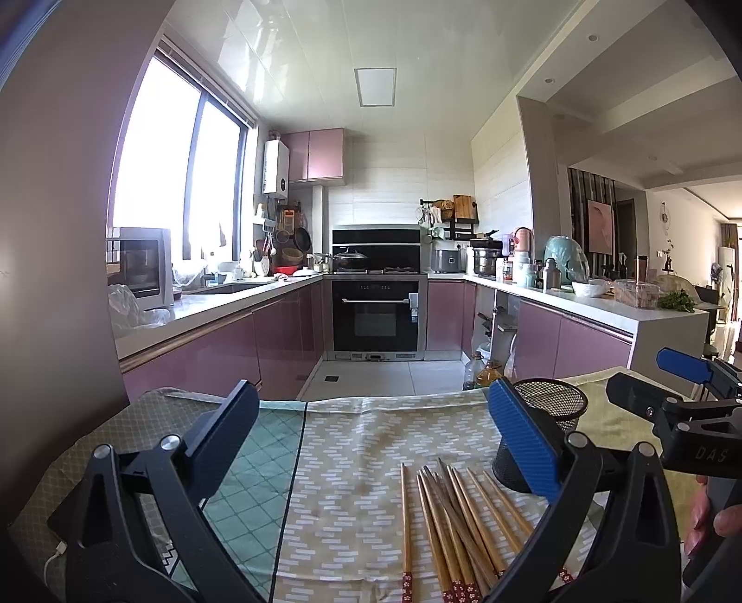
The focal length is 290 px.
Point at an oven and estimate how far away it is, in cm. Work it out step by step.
Pixel: (377, 321)
Opposite edges: (326, 317), (425, 317)
Size in the image = 425 - 326 = 99 px
Actual size ≈ 86.5 cm
Distance from the camera = focal length · actual size / size in the image = 290 · 86.5 / 99 = 253.4 cm
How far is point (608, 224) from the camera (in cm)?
272.3
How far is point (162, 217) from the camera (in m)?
1.233
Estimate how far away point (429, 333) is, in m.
2.494
